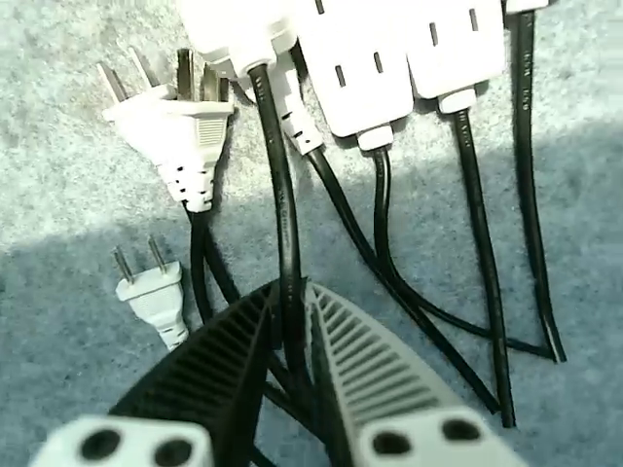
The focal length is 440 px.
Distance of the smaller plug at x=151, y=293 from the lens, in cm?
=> 16.4 cm
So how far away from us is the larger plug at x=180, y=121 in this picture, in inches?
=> 5.8 in
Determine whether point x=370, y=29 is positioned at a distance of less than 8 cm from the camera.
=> Nope
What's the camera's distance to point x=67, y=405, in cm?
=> 19.7 cm
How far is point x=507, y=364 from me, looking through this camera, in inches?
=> 6.9 in
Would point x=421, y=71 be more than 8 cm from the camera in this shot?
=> Yep
